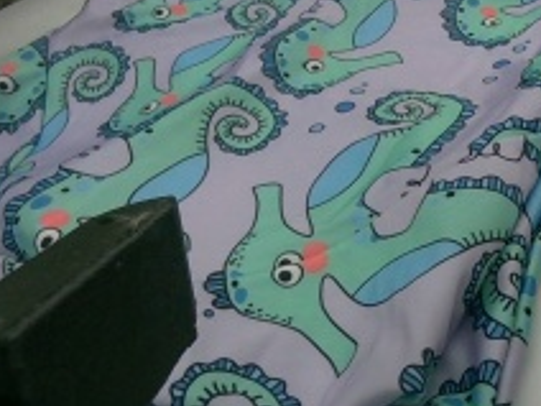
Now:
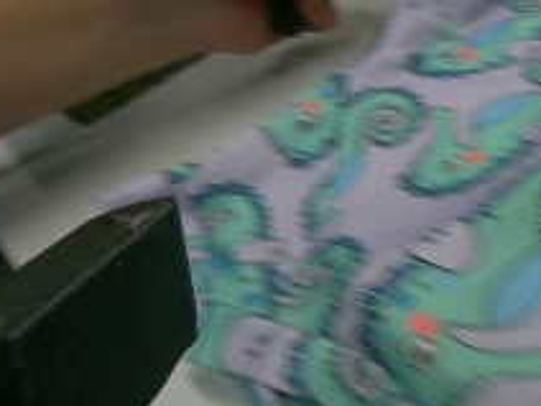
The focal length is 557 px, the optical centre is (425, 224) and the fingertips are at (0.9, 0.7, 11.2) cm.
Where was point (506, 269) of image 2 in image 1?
[163, 174]
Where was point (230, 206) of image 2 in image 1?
out of view
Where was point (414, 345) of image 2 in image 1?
[46, 236]
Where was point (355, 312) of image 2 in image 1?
[1, 223]
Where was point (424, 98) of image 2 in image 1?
[129, 52]
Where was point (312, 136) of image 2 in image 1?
[14, 98]
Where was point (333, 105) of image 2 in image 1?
[35, 66]
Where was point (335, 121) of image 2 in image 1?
[38, 81]
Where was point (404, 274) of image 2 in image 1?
[53, 184]
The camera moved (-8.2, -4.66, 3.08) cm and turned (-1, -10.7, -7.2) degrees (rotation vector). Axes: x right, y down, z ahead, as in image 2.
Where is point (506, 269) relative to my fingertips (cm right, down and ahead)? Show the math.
Same point in image 1: (163, 174)
Lens distortion: small
Corrected for the turn = (163, 174) rotated by (1, 10.7, 7.2) degrees = (289, 144)
Parallax in x = 289 - 506 = -217 px
Pixels from centre = 289 - 425 = -136 px
Depth = (focal length * move right - pixels from centre * move ahead) / parallax = (557 * (-8.2) - (-136) * 3.08) / (-217) = (-4567.4 - (-418.88)) / (-217) = -4148.52 / (-217) = 19.1 cm
Right of the camera = (x - centre x) * depth / focal length = (506 - 425) * 19.1 / 557 = 2.8 cm
Down from the camera = (y - centre y) * depth / focal length = (269 - 224) * 19.1 / 557 = 1.5 cm
From the fingertips = (right, down, depth) - fingertips = (2.8, 1.5, 19.1) - (0.9, 0.7, 11.2) = (1.9, 0.8, 7.9) cm
Between the fingers? no
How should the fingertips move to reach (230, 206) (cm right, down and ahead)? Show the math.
Same point in image 1: out of view, so can't triangulate
Depth: about 25.3 cm
Right of the camera = (x - centre x) * depth / focal length = (230 - 425) * 25.3 / 557 = -8.9 cm
Down from the camera = (y - centre y) * depth / focal length = (206 - 224) * 25.3 / 557 = -0.8 cm
From the fingertips = (right, down, depth) - fingertips = (-8.9, -0.8, 25.3) - (0.9, 0.7, 11.2) = (-9.8, -1.5, 14.1) cm
Between the fingers? no
